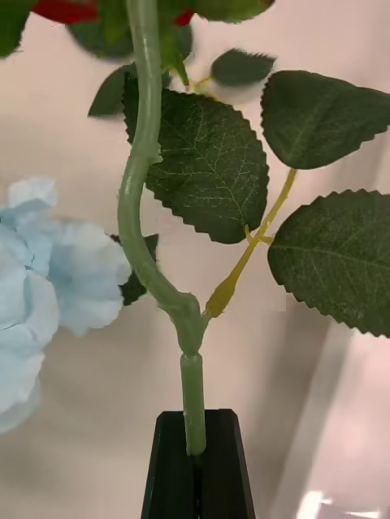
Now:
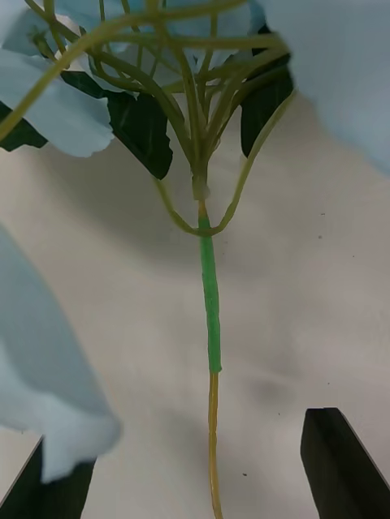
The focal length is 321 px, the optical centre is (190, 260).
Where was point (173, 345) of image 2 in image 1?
out of view
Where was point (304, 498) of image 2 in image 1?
out of view
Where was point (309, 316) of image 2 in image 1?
[41, 429]
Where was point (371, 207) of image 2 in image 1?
[72, 370]
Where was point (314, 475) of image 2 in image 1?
out of view
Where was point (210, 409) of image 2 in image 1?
out of view
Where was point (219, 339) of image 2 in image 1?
out of view
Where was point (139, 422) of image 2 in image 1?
out of view
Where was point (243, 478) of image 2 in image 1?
out of view
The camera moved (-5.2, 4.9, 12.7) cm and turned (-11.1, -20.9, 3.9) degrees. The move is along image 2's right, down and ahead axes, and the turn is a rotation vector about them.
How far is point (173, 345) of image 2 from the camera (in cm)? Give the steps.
Same point in image 1: out of view, so can't triangulate
Depth by eye ≈ 13.8 cm
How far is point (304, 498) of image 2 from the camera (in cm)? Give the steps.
Same point in image 1: out of view, so can't triangulate
Depth by eye ≈ 12.8 cm
